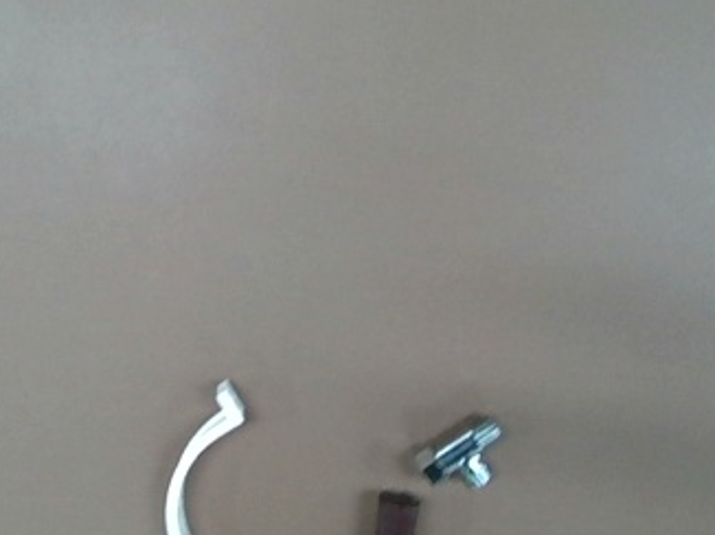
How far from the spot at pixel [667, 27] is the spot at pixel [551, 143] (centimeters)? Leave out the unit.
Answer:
10.4
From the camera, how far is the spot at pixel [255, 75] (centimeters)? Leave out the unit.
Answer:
56.5
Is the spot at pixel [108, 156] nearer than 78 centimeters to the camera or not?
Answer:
yes
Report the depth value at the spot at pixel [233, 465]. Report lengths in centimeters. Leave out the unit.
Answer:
59.3
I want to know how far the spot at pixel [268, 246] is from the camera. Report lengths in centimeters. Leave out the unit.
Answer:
57.7
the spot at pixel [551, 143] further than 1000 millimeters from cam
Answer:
no
